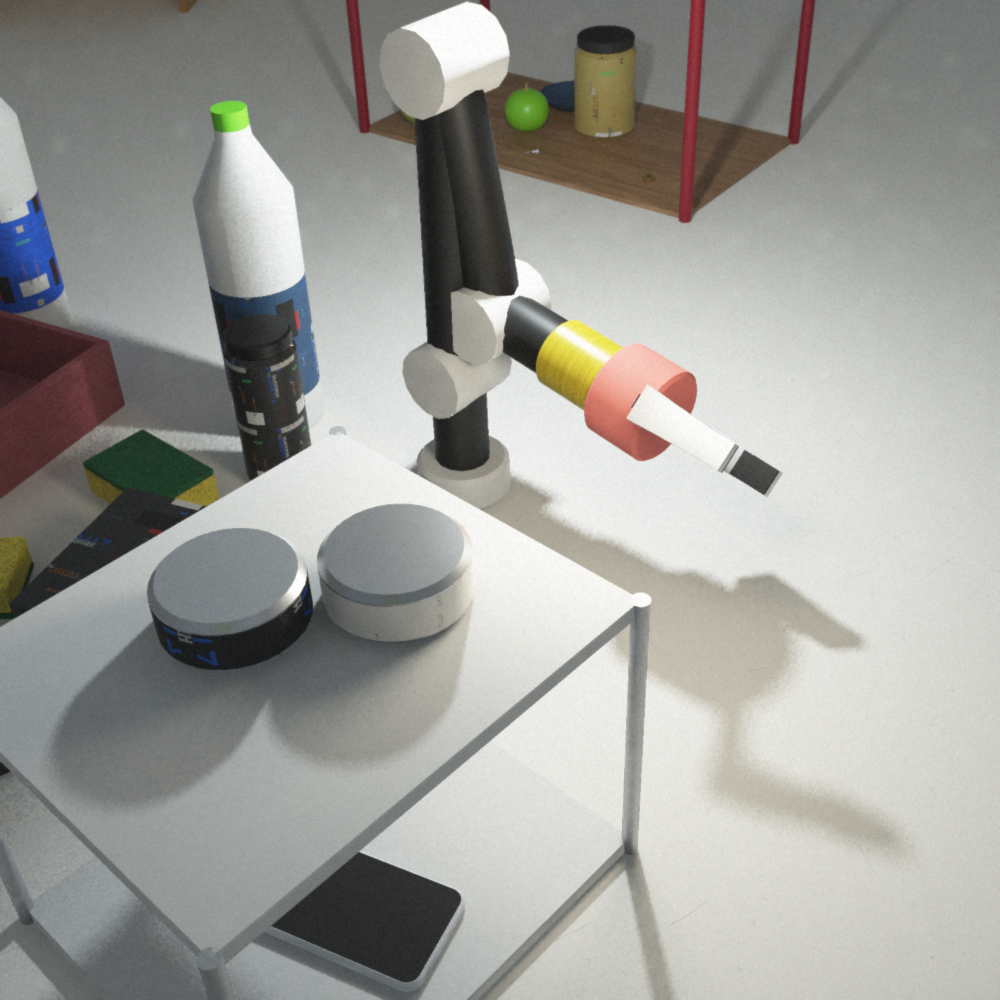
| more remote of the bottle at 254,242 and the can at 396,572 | The bottle. |
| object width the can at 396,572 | 3.2 in. |
